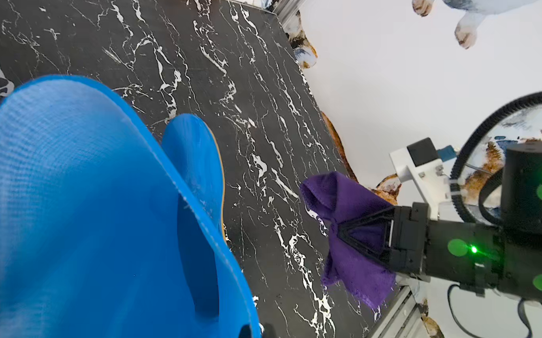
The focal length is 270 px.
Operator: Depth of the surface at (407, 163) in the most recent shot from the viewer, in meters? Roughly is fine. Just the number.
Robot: 0.32
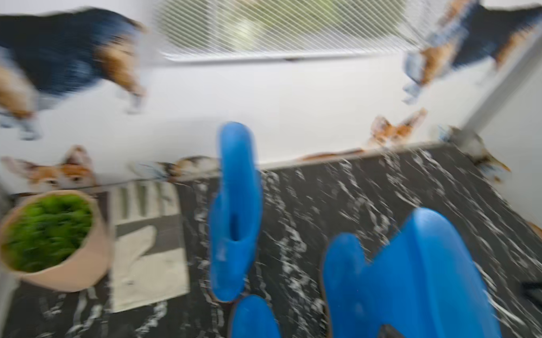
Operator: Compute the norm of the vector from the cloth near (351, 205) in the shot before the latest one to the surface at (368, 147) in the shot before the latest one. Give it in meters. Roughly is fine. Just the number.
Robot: 0.37
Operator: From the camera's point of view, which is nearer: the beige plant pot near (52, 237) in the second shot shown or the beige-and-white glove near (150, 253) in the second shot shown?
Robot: beige plant pot
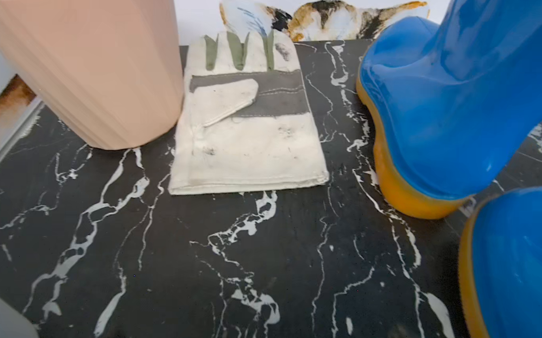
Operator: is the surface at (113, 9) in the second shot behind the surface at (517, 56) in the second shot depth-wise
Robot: Nope
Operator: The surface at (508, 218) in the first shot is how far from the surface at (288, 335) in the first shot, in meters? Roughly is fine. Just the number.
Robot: 0.30
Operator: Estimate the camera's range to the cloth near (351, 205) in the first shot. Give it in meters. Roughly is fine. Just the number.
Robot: 0.32
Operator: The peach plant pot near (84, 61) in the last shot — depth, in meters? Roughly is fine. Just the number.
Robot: 0.17
